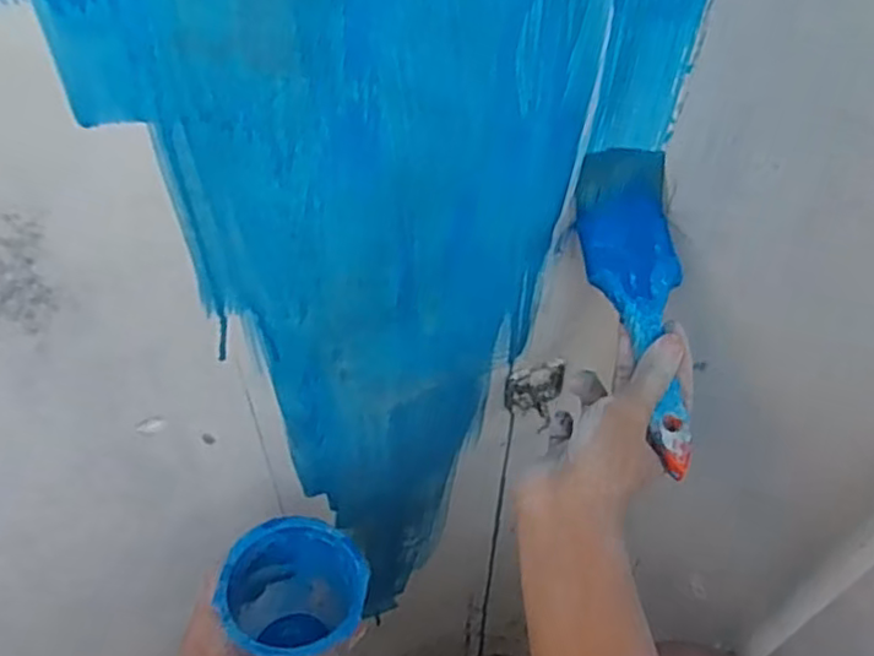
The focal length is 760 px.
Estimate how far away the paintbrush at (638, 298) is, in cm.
45.3
